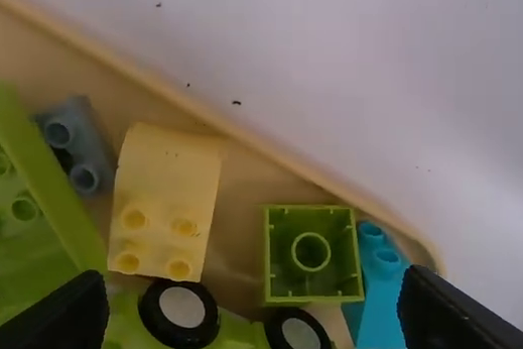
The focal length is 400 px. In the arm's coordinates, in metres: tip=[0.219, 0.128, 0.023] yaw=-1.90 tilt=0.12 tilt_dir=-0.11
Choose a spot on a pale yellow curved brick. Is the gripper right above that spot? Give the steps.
Pale yellow curved brick: pixel (165, 200)
Where the gripper would land: (257, 192)
Error right in the picture: about -0.028 m
Error up in the picture: about 0.008 m (measured in the arm's xy plane; from this camera angle, the point appears below the landing spot)
Picture right, in the arm's axes = (cos(yaw), sin(yaw)) = (cos(-1.90), sin(-1.90)) = (-0.323, -0.946)
Picture up, in the arm's axes = (-sin(yaw), cos(yaw)) = (0.946, -0.323)
Move = error right * picture right + error up * picture up = -0.028 * (-0.323, -0.946) + 0.008 * (0.946, -0.323) = (0.017, 0.024) m
Goal = tip + move = (0.219, 0.128) + (0.017, 0.024) = (0.236, 0.152) m
Distance to move = sqrt(0.017^2 + 0.024^2) = 0.029 m
Lined up (within 0.02 m)? 0.029 >= 0.02, so no
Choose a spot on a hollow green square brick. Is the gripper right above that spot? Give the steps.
Hollow green square brick: pixel (311, 255)
Where the gripper would land: (257, 192)
Error right in the picture: about 0.020 m
Error up in the picture: about -0.018 m
Picture right, in the arm's axes = (cos(yaw), sin(yaw)) = (cos(-1.90), sin(-1.90)) = (-0.323, -0.946)
Picture up, in the arm's axes = (-sin(yaw), cos(yaw)) = (0.946, -0.323)
Move = error right * picture right + error up * picture up = 0.020 * (-0.323, -0.946) + (-0.018) * (0.946, -0.323) = (-0.023, -0.013) m
Goal = tip + move = (0.219, 0.128) + (-0.023, -0.013) = (0.196, 0.115) m
Distance to move = sqrt((-0.023)^2 + (-0.013)^2) = 0.026 m
Lined up (within 0.02 m)? 0.026 >= 0.02, so no
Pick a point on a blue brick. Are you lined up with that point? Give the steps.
Blue brick: pixel (383, 289)
Where the gripper would land: (257, 192)
Error right in the picture: about 0.041 m
Error up in the picture: about -0.021 m
Picture right, in the arm's axes = (cos(yaw), sin(yaw)) = (cos(-1.90), sin(-1.90)) = (-0.323, -0.946)
Picture up, in the arm's axes = (-sin(yaw), cos(yaw)) = (0.946, -0.323)
Move = error right * picture right + error up * picture up = 0.041 * (-0.323, -0.946) + (-0.021) * (0.946, -0.323) = (-0.033, -0.032) m
Goal = tip + move = (0.219, 0.128) + (-0.033, -0.032) = (0.186, 0.096) m
Distance to move = sqrt((-0.033)^2 + (-0.032)^2) = 0.046 m
Lined up (within 0.02 m)? 0.046 >= 0.02, so no
